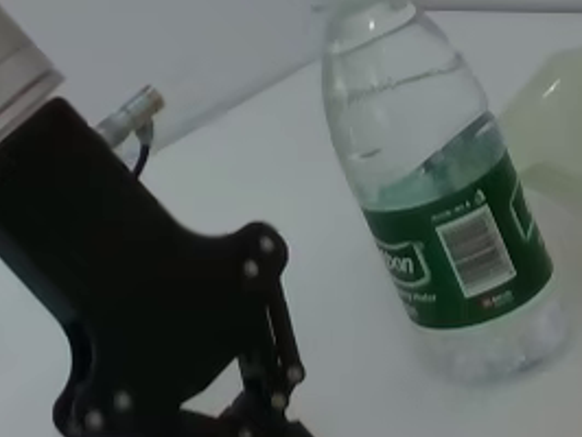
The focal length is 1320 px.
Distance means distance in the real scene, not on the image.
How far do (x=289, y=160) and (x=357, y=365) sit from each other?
11.92 inches

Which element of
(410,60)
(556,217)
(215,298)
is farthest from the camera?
(556,217)

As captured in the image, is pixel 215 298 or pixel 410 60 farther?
pixel 410 60

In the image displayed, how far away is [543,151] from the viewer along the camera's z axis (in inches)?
23.82

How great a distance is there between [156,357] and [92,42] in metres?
0.60

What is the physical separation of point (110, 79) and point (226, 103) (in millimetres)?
98

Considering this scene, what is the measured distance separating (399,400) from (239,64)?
1.738 ft

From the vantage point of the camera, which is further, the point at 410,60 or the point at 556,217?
the point at 556,217

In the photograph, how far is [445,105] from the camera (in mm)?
485

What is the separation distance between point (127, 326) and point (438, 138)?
14.7 centimetres

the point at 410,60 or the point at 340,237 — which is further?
the point at 340,237

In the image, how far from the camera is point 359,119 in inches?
19.31

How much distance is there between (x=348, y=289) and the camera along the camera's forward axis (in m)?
0.66

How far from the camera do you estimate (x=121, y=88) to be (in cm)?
99.0

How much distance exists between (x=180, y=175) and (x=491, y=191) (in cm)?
46.2

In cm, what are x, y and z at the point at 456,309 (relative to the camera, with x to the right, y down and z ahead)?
(6.2, 3.4, 50.9)

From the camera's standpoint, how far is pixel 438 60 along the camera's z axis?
1.592ft

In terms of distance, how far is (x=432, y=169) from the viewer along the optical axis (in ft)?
1.60

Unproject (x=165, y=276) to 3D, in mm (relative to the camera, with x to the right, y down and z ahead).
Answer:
(-39, 18, 406)

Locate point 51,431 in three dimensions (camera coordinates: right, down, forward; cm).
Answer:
(-11.7, 10.4, 64.3)

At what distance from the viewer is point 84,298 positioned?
396 millimetres

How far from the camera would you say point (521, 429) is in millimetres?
493

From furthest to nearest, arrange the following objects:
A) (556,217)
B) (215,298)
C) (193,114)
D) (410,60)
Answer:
(193,114), (556,217), (410,60), (215,298)
